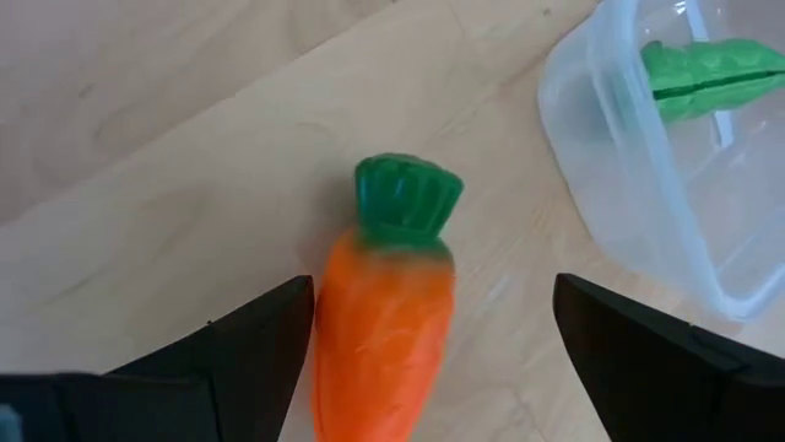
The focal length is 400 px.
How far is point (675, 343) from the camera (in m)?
0.066
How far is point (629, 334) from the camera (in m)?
0.076
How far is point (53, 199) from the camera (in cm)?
10.2
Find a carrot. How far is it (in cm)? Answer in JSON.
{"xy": [388, 284], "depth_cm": 10.0}
